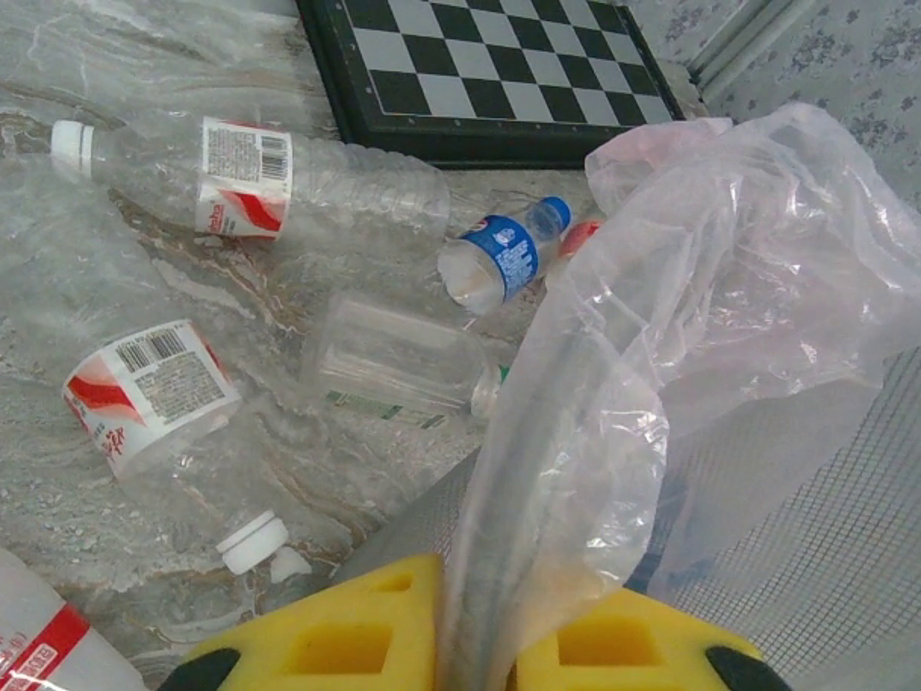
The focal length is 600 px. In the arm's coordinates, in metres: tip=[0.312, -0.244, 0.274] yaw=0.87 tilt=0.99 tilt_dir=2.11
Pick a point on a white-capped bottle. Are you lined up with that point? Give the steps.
White-capped bottle: at (249, 168)
Spot straight below the gripper: (468, 588)
Offset right in the picture ~ -0.044 m
Offset up in the picture ~ 0.237 m
Picture right, in the arm's axes = (cos(yaw), sin(yaw)) = (cos(0.87), sin(0.87)) = (0.645, 0.764)
Picture up, in the arm's axes = (-sin(yaw), cos(yaw)) = (-0.764, 0.645)
Move = offset right * picture right + offset up * picture up = -0.044 * (0.645, 0.764) + 0.237 * (-0.764, 0.645) = (-0.209, 0.119) m
Goal = tip + move = (0.312, -0.244) + (-0.209, 0.119) = (0.103, -0.125) m
Length of the move = sqrt((-0.209)**2 + 0.119**2) = 0.241 m
Lined up (within 0.02 m)? 0.241 >= 0.02, so no
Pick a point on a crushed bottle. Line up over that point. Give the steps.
Crushed bottle: at (143, 397)
Spot straight below the gripper: (468, 588)
Offset right in the picture ~ -0.068 m
Offset up in the picture ~ 0.094 m
Picture right, in the arm's axes = (cos(yaw), sin(yaw)) = (cos(0.87), sin(0.87)) = (0.645, 0.764)
Picture up, in the arm's axes = (-sin(yaw), cos(yaw)) = (-0.764, 0.645)
Move = offset right * picture right + offset up * picture up = -0.068 * (0.645, 0.764) + 0.094 * (-0.764, 0.645) = (-0.116, 0.009) m
Goal = tip + move = (0.312, -0.244) + (-0.116, 0.009) = (0.196, -0.235) m
Length of the move = sqrt((-0.116)**2 + 0.009**2) = 0.116 m
Lined up before the move (within 0.02 m)? 0.116 >= 0.02, so no
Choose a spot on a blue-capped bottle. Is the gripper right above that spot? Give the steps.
Blue-capped bottle: at (502, 262)
Spot straight below the gripper: (468, 588)
Offset right in the picture ~ 0.118 m
Offset up in the picture ~ 0.226 m
Picture right, in the arm's axes = (cos(yaw), sin(yaw)) = (cos(0.87), sin(0.87)) = (0.645, 0.764)
Picture up, in the arm's axes = (-sin(yaw), cos(yaw)) = (-0.764, 0.645)
Move = offset right * picture right + offset up * picture up = 0.118 * (0.645, 0.764) + 0.226 * (-0.764, 0.645) = (-0.097, 0.236) m
Goal = tip + move = (0.312, -0.244) + (-0.097, 0.236) = (0.215, -0.008) m
Length of the move = sqrt((-0.097)**2 + 0.236**2) = 0.255 m
Lined up (within 0.02 m)? 0.255 >= 0.02, so no
